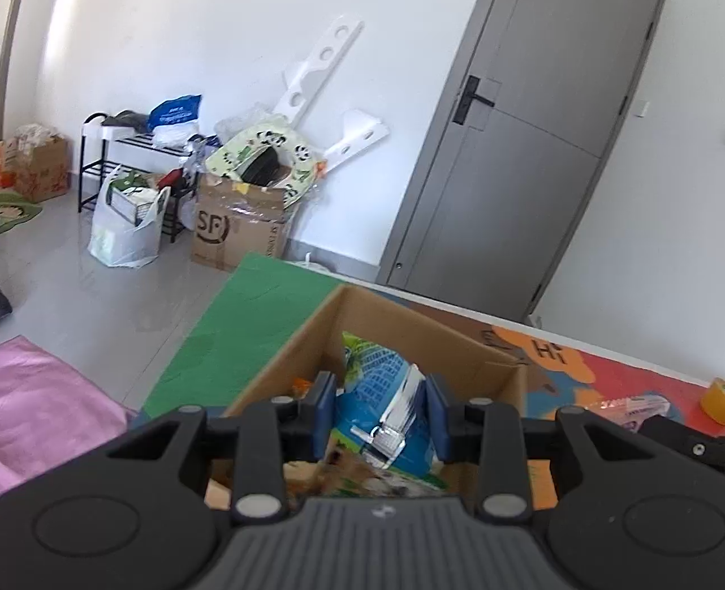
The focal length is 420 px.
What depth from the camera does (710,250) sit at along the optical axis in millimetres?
987

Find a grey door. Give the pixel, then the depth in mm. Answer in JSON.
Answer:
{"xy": [523, 159], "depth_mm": 1761}

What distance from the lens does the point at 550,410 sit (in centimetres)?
43.1

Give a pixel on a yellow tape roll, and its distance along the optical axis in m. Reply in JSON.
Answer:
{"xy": [721, 406], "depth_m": 0.501}

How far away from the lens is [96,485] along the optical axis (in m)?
0.058

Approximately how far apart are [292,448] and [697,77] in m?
1.857

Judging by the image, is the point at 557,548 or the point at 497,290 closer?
the point at 557,548

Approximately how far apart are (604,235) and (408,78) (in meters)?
1.097

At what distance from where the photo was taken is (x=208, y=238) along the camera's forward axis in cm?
168.8

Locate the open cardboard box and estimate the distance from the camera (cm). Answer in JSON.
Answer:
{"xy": [297, 357], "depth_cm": 26.2}

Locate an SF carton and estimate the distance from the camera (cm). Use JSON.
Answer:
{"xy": [240, 230], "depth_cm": 166.1}

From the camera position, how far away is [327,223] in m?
1.968

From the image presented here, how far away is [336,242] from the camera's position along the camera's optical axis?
2.010m

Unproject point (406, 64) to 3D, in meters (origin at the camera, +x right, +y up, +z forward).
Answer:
(0.178, 0.975, 1.597)

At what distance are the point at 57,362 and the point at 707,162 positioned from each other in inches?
72.60

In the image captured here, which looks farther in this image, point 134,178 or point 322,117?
point 322,117

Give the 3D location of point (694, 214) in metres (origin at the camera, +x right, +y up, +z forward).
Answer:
(1.117, 0.264, 1.081)

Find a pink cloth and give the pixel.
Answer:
(3, 414)

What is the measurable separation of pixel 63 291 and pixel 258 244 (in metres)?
0.839

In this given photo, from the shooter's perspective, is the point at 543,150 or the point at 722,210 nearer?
the point at 722,210

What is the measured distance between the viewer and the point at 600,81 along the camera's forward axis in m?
1.543

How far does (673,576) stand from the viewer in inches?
1.41
